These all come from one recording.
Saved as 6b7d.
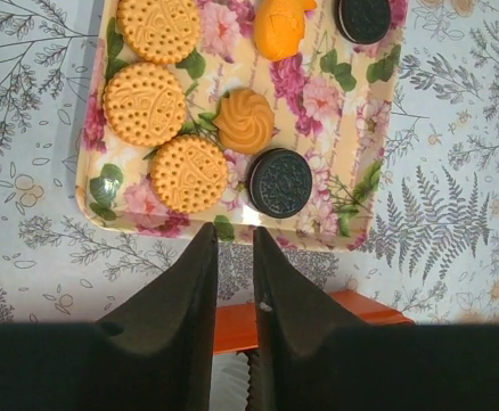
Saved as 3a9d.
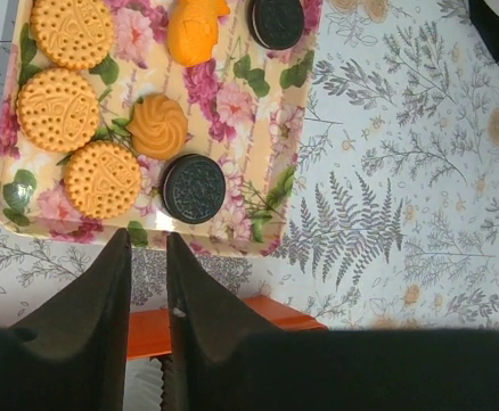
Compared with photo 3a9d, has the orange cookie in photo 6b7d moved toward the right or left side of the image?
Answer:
Right.
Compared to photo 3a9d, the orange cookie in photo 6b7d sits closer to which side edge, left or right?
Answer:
Right.
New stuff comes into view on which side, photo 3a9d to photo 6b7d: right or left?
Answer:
Left.
